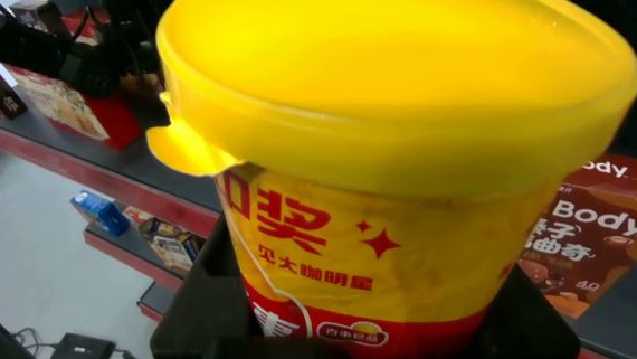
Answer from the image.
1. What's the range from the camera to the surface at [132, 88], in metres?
0.657 m
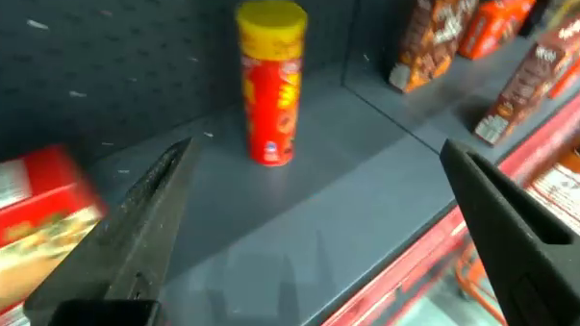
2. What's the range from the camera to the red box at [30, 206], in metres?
0.218 m
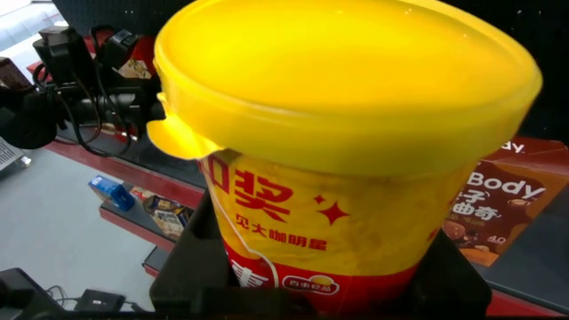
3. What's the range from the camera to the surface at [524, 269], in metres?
0.342 m
